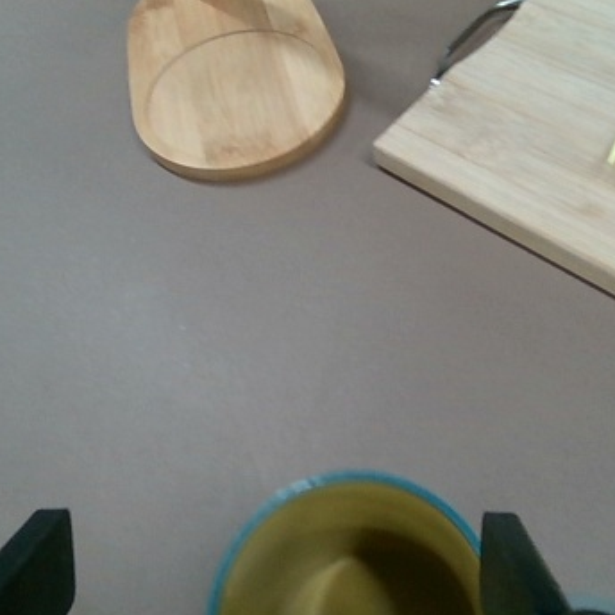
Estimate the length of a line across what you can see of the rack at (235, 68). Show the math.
True size ≈ 13.9 cm
Edges: (129, 16), (319, 16)
Size in pixels = 319 - 129 = 190 px
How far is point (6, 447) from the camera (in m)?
0.34
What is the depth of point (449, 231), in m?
0.37
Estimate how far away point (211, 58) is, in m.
0.46
